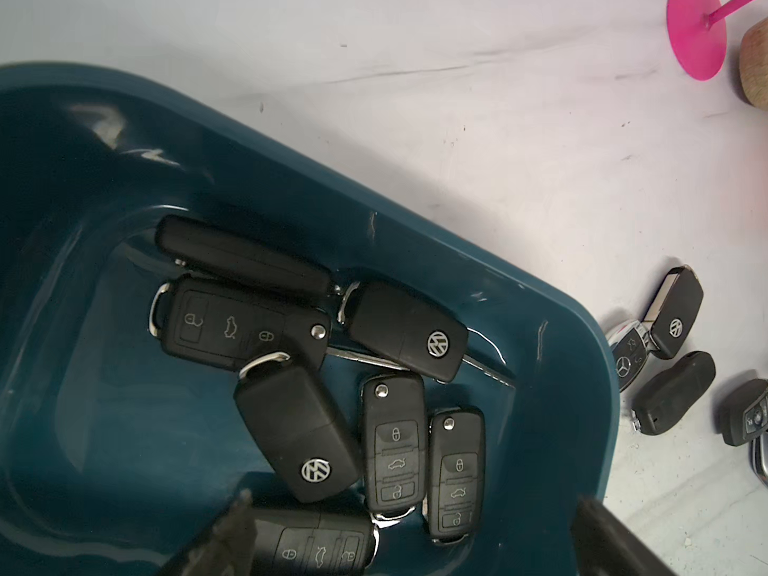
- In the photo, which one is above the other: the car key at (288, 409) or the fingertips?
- The car key at (288, 409)
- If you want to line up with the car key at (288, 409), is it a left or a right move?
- Left
